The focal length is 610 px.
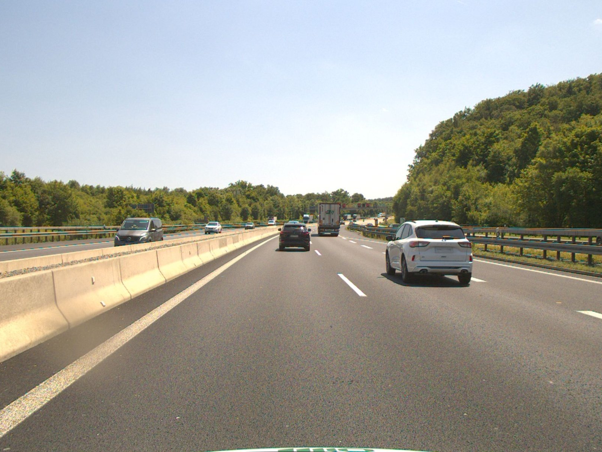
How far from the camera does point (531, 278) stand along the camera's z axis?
18.3 metres

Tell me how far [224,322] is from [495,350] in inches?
158

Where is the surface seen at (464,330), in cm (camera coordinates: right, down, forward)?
(242, 147, 903)

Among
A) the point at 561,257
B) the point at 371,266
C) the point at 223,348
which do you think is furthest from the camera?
the point at 561,257

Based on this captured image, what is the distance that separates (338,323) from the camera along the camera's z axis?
948 cm

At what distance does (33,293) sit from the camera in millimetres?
7831

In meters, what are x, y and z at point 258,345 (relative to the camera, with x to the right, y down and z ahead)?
(-0.54, 1.43, 7.65)

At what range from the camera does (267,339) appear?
8.05 meters

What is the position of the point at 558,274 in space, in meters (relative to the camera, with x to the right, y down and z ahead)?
(8.50, 1.52, 20.18)

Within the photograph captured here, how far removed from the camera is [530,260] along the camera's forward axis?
26213 millimetres

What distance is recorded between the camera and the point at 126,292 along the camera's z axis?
1200cm

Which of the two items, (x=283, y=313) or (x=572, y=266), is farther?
(x=572, y=266)

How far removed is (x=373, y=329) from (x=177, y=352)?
3.05m

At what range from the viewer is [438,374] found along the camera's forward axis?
633 cm

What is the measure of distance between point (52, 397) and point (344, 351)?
341 cm

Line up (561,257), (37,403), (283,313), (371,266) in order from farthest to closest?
(561,257) → (371,266) → (283,313) → (37,403)

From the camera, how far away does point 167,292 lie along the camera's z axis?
44.7 ft

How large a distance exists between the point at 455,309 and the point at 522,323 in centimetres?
168

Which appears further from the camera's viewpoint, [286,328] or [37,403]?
[286,328]

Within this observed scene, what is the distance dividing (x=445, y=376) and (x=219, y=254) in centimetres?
2229

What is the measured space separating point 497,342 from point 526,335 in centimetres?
87

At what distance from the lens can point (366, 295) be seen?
13233mm

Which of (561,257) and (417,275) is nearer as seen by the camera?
(417,275)
